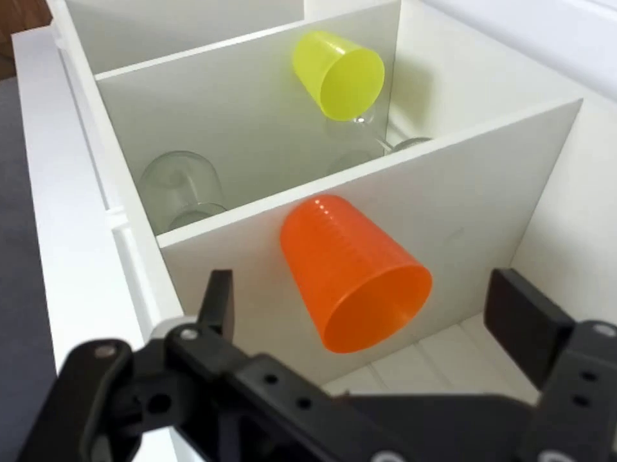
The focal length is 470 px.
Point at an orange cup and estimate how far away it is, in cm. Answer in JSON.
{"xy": [337, 256], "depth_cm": 28.1}
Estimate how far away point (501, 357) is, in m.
0.55
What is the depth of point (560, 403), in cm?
8.4
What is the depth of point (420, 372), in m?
0.55
